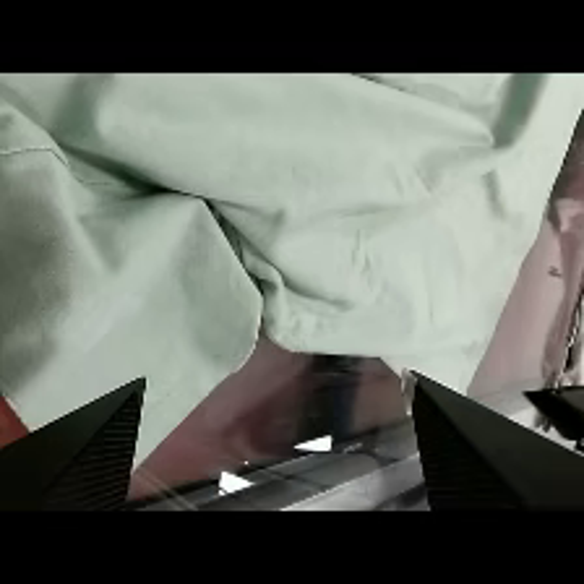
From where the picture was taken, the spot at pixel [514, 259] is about 598 millimetres away.
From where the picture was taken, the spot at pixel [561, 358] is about 842 millimetres away.
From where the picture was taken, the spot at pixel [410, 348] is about 492 millimetres away.
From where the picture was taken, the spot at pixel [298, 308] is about 380 millimetres away.
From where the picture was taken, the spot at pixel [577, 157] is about 636 millimetres away.
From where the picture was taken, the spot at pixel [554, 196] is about 623 millimetres away.
